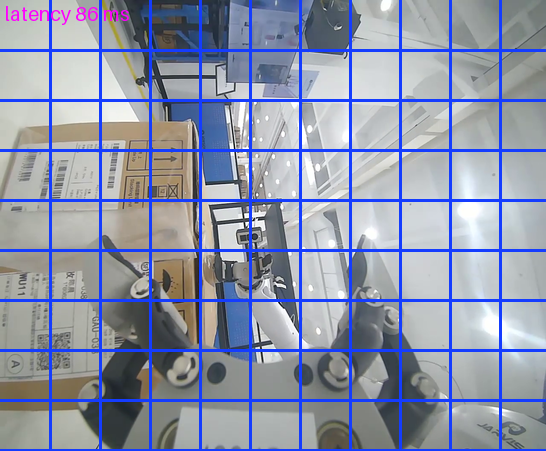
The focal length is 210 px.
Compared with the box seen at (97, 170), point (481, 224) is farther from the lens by 3.35 m.
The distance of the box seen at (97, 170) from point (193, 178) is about 0.08 m.
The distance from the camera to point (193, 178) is 0.19 m.
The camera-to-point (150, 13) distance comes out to 1.96 m.
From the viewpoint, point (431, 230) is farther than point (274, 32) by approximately 2.12 m.
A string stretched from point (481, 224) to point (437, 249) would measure 0.87 m.
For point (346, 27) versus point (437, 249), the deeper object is point (437, 249).
